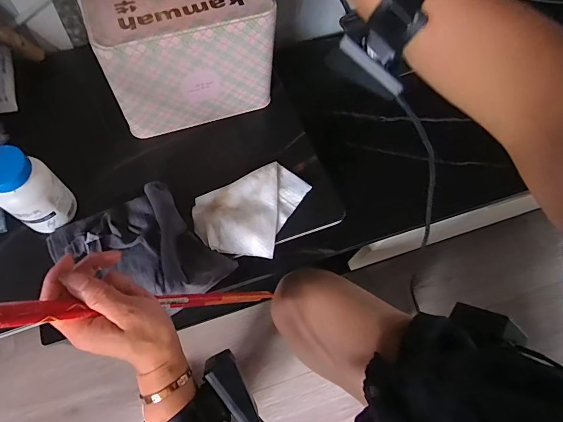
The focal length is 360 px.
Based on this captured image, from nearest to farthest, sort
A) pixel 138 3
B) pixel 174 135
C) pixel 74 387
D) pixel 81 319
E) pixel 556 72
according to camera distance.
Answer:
pixel 556 72 → pixel 81 319 → pixel 138 3 → pixel 174 135 → pixel 74 387

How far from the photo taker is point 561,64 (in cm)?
24.4

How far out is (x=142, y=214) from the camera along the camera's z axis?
433 millimetres

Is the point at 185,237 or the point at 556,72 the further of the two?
the point at 185,237

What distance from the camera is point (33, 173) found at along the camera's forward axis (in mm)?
360

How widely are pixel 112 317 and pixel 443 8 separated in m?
0.336

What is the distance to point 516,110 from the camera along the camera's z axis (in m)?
0.263

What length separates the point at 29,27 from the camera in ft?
1.657

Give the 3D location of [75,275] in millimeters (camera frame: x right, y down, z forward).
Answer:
(-173, 54, 293)

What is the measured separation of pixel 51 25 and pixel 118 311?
1.545ft

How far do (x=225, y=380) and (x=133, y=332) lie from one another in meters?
0.104

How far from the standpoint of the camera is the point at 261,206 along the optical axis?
45.2cm

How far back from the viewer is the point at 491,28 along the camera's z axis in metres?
0.256

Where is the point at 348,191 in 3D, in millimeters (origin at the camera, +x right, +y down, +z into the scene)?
(116, -35, 650)

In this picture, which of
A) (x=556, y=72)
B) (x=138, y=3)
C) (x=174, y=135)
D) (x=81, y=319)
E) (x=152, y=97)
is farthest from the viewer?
(x=174, y=135)

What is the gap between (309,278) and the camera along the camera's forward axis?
1.713 ft

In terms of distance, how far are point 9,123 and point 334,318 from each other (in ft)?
1.697

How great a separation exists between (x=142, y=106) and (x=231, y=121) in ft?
0.412

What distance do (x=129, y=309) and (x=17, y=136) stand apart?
35.5 centimetres

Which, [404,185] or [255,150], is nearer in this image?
[255,150]

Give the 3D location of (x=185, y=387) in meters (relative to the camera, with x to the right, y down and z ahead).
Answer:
(-0.087, 0.159, 0.322)

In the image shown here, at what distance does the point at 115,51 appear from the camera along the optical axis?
1.178 ft

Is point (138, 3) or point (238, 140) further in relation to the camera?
point (238, 140)
